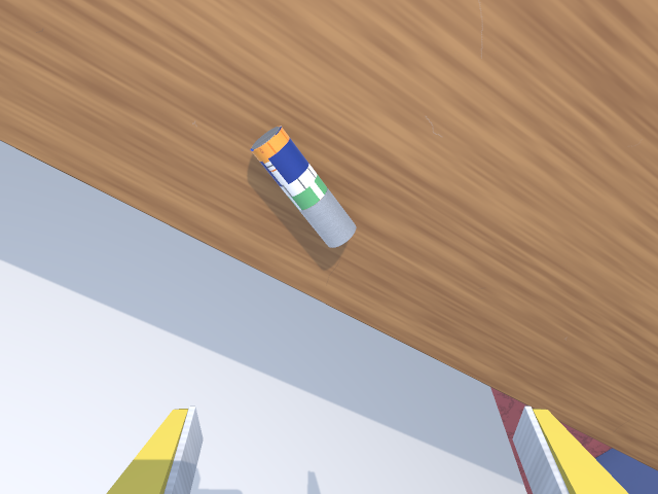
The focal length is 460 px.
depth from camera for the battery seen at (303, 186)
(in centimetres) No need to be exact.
It's about 22 centimetres away.
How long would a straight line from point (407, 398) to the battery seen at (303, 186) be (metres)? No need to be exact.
Straight line: 0.52 metres.
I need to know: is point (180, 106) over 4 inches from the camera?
Yes.
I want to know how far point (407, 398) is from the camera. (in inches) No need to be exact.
Around 26 inches.
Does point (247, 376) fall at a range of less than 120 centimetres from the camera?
Yes.
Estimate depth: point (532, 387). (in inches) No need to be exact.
It's roughly 13 inches from the lens.
